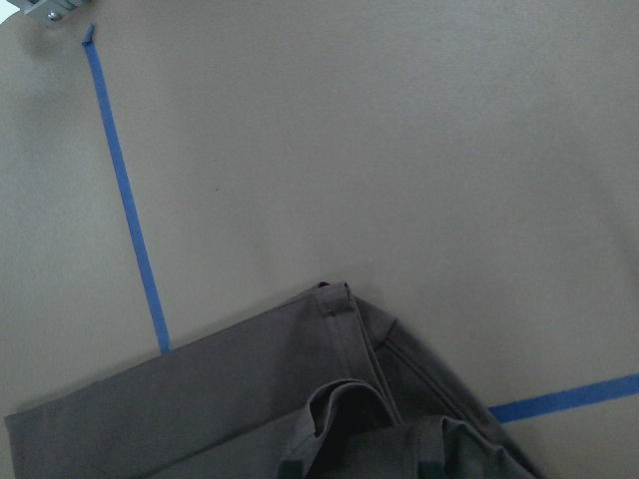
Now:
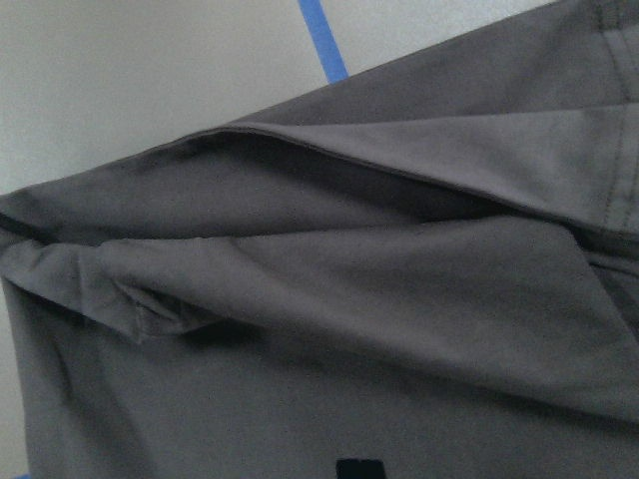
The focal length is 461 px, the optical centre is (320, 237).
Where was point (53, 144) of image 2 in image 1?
out of view
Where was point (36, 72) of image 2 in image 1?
out of view
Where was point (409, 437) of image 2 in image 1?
out of view
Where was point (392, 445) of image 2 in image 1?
out of view
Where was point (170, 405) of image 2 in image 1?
out of view
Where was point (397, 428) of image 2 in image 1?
out of view
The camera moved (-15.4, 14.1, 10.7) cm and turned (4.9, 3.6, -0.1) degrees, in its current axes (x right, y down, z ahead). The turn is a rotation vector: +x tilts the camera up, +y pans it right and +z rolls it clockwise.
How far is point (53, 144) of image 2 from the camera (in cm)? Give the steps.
In image 1: out of view, so can't triangulate
Estimated depth ≈ 25.9 cm
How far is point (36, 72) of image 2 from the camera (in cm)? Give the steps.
In image 1: out of view, so can't triangulate
Estimated depth ≈ 27.1 cm
